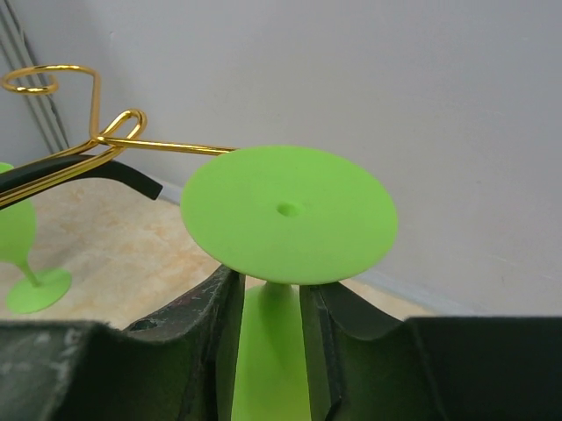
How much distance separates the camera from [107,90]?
586 millimetres

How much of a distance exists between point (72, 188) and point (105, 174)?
563mm

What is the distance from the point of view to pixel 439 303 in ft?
1.389

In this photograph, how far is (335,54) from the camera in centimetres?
35.1

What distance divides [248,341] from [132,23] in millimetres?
504

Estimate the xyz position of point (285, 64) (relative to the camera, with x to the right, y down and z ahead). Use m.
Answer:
(0.005, -0.168, 0.387)

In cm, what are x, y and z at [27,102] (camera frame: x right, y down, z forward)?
(-50.6, -22.2, 67.8)

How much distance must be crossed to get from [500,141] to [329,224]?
281mm

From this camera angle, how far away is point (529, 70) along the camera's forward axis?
273mm

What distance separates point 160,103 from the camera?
20.99 inches

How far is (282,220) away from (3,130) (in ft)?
2.600

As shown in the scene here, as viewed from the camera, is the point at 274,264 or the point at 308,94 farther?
the point at 308,94

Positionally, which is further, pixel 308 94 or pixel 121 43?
pixel 121 43

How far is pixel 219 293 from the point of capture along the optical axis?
0.318 feet

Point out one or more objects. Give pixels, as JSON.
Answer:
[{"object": "upturned green glass", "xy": [290, 211]}]

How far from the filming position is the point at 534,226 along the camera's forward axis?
333 millimetres

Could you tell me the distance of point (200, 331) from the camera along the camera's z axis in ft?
0.223

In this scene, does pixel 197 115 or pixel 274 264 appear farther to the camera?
pixel 197 115
